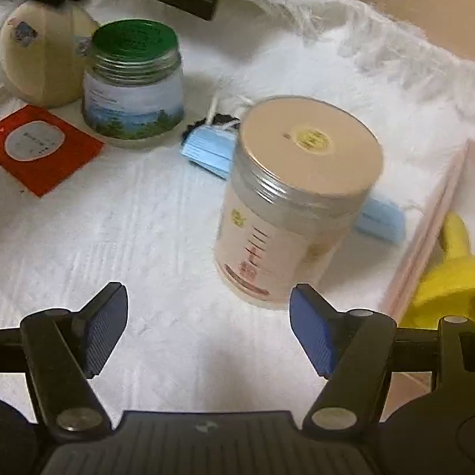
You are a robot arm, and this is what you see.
Direction check: does moving the green lid to the red packet mean going left or right in the image?
left
quick one: does the green-lidded container located at column 131, row 84 move right or left to get to the red packet?
left
The red packet won't move. To reach it, does the green lid go up or down in the image?
down
Compared with 7 inches, is the green-lidded container located at column 131, row 84 wider? Return a boolean.
False
